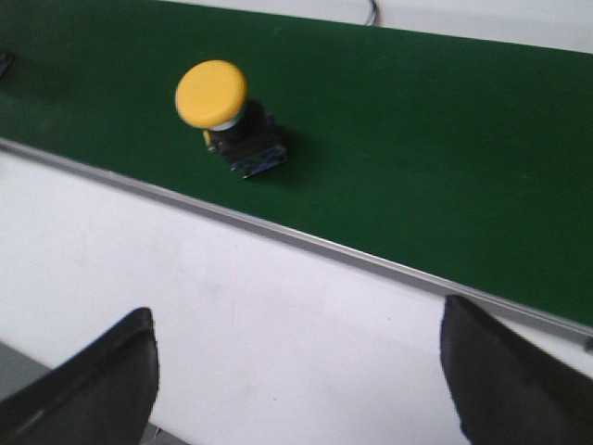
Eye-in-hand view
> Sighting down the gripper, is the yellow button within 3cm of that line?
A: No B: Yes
A
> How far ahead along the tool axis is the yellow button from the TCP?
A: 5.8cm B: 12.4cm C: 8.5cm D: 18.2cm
B
